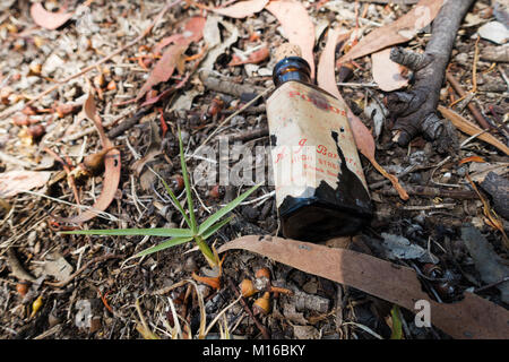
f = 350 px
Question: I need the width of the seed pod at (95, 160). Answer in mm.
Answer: approximately 13 mm

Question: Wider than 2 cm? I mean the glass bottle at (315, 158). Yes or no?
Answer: yes

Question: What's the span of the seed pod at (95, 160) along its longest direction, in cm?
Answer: approximately 2.7 cm

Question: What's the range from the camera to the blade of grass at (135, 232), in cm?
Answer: approximately 19.0 cm

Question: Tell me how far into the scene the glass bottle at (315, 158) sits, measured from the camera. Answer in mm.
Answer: approximately 200 mm

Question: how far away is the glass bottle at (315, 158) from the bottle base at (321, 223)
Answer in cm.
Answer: approximately 3.7 cm

